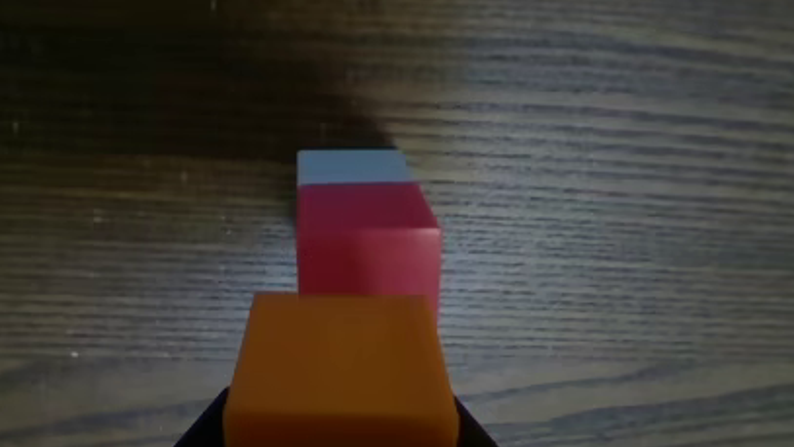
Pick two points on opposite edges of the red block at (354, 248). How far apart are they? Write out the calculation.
True span ≈ 2.5 cm
Edges: (299, 248), (439, 248)
Apparent span = 439 - 299 = 140 px
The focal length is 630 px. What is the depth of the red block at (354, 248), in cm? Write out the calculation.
Depth = focal length × true span / apparent span = 630 × 2.5 / 140 = 11.2 cm
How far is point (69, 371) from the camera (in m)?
0.176
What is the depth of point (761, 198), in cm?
17.0
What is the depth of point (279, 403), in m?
0.076
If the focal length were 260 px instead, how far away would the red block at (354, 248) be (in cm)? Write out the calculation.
Depth = focal length × true span / apparent span = 260 × 2.5 / 140 = 4.6 cm
